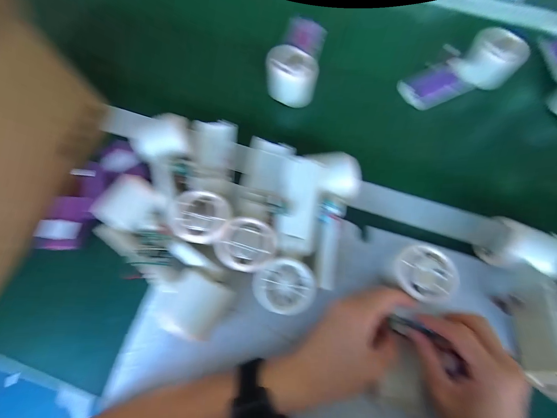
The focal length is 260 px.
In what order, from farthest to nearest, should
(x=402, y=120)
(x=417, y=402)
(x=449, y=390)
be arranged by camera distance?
1. (x=402, y=120)
2. (x=417, y=402)
3. (x=449, y=390)

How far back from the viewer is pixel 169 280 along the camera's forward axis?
263 mm

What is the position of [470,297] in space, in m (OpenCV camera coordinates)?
(0.236, 0.109, 0.314)

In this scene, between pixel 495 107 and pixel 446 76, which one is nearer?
pixel 446 76

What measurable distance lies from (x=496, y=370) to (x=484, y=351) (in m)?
0.014

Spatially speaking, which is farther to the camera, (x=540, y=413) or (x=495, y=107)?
(x=495, y=107)

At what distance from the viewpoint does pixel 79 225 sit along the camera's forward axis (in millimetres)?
315

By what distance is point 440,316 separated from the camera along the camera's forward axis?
0.790ft

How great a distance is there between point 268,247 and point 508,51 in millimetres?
453

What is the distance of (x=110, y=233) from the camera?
28.1 centimetres

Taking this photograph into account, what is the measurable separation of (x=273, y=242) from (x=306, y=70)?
25.3 cm

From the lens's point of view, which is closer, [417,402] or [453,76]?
[417,402]

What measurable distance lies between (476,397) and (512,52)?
0.450 m

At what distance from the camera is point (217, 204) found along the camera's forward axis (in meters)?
0.275

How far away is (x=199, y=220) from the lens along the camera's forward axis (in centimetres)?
27.0

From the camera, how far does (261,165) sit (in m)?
0.316

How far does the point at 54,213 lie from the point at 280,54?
35.1 centimetres

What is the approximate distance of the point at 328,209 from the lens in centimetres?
28.9

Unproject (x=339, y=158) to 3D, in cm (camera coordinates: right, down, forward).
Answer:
(7.3, -6.1, 30.4)

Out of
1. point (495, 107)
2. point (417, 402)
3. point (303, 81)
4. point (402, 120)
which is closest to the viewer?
point (417, 402)

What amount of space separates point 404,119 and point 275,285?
0.730 m

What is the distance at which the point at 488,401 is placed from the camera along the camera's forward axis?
205 millimetres

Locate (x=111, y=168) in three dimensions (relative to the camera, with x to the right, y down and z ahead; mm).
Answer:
(-217, -52, 332)
